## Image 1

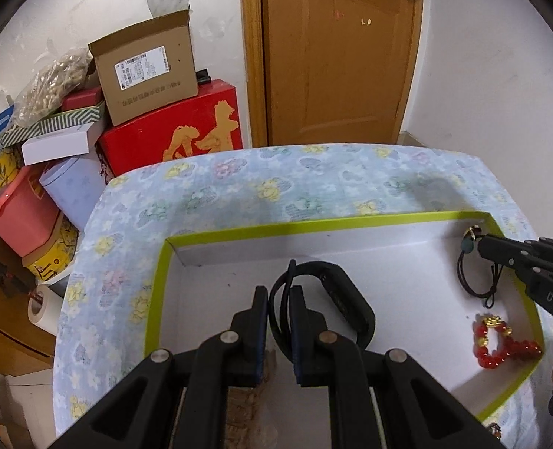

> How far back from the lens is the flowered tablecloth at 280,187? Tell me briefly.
The flowered tablecloth at 280,187 sits 8.3 inches from the camera.
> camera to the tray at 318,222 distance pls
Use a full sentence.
The camera sees the tray at 318,222 at a depth of 5.7 inches.
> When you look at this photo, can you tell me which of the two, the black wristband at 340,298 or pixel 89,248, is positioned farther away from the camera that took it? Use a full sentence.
Looking at the black wristband at 340,298 and pixel 89,248, the one further back is pixel 89,248.
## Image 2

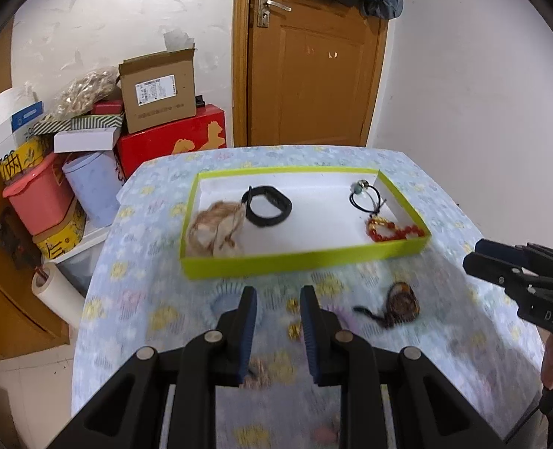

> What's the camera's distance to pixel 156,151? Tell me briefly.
In camera coordinates, pixel 156,151 has a depth of 26.6 inches.
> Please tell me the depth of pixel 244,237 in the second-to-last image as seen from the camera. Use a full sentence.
Pixel 244,237 in the second-to-last image is at a depth of 5.6 inches.
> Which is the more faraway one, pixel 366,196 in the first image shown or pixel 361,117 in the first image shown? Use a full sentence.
Checking pixel 366,196 in the first image shown against pixel 361,117 in the first image shown, the farther from the camera turns out to be pixel 361,117 in the first image shown.
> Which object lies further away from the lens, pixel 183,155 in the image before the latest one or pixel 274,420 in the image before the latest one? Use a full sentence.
Of pixel 183,155 in the image before the latest one and pixel 274,420 in the image before the latest one, the one with the larger depth is pixel 183,155 in the image before the latest one.
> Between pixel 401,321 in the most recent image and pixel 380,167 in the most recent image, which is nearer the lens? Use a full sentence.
Comparing pixel 380,167 in the most recent image and pixel 401,321 in the most recent image, the smaller distance from the camera belongs to pixel 401,321 in the most recent image.
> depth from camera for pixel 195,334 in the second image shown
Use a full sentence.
Seen from the camera, pixel 195,334 in the second image shown lies at a depth of 6.6 inches.
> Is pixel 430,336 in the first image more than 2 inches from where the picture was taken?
yes
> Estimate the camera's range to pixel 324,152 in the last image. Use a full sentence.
The z-distance from the camera to pixel 324,152 in the last image is 17.1 inches.
